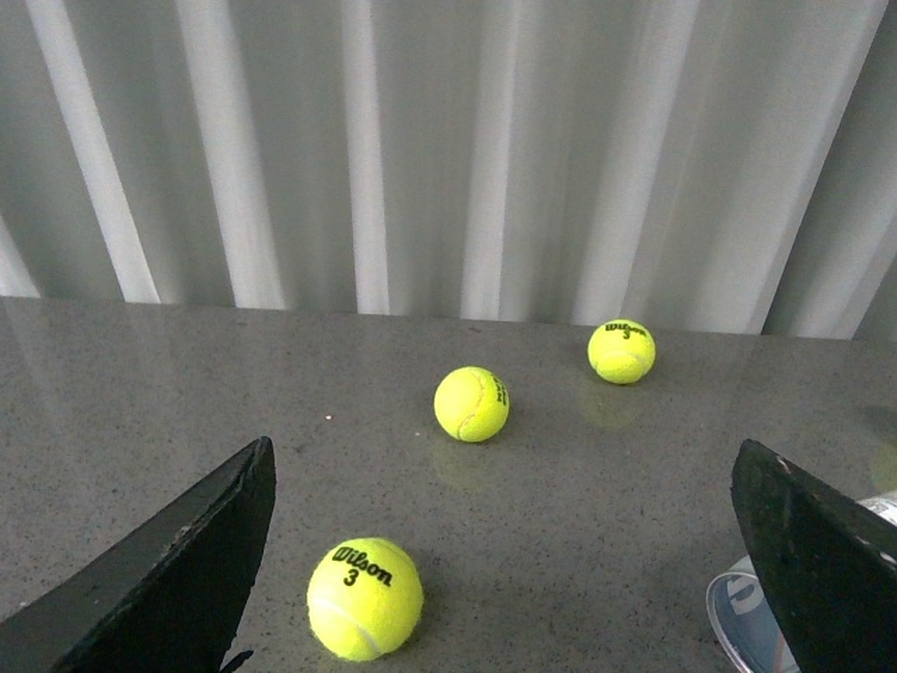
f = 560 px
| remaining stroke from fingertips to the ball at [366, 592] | 122 mm. |
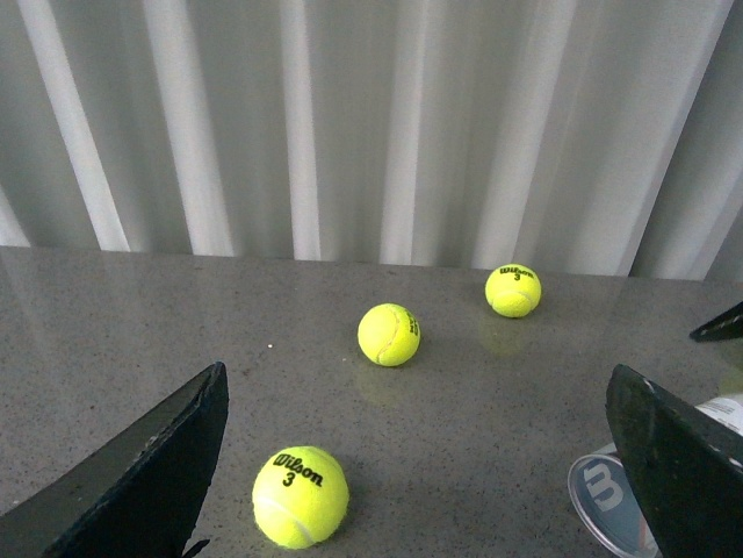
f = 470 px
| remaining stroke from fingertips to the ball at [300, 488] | 122 mm. |
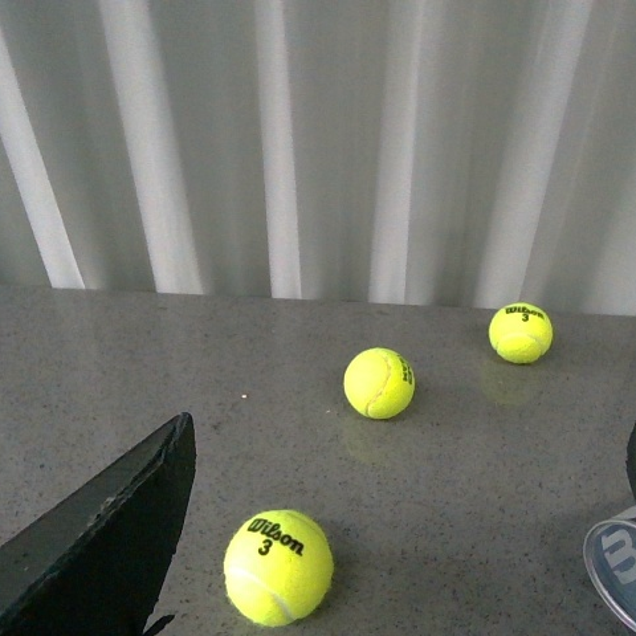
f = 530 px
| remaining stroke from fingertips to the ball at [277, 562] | 120 mm. |
